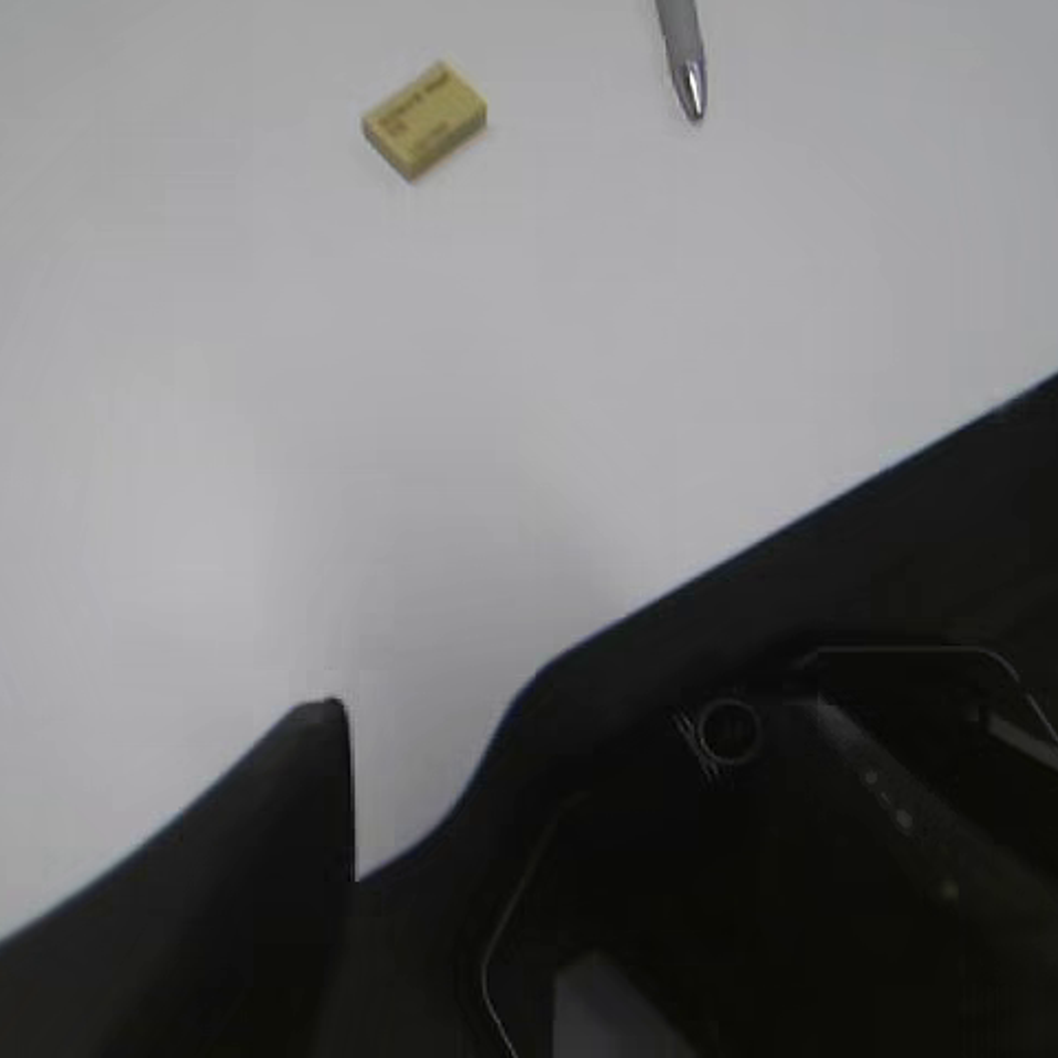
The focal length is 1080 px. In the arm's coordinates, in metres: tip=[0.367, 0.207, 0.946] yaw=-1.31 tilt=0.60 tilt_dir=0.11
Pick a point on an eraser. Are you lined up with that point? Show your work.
Eraser: pixel (428, 115)
Spot straight below the gripper: (477, 754)
Gap right in the picture ~ -0.019 m
Gap up in the picture ~ 0.185 m
Picture right, in the arm's axes = (cos(yaw), sin(yaw)) = (cos(-1.31), sin(-1.31)) = (0.258, -0.966)
Picture up, in the arm's axes = (-sin(yaw), cos(yaw)) = (0.966, 0.258)
Move = gap right * picture right + gap up * picture up = -0.019 * (0.258, -0.966) + 0.185 * (0.966, 0.258) = (0.174, 0.066) m
New position = tip + move = (0.367, 0.207) + (0.174, 0.066) = (0.541, 0.273) m
Distance to move = sqrt(0.174**2 + 0.066**2) = 0.186 m
Lined up (within 0.02 m)? 0.186 >= 0.02, so no
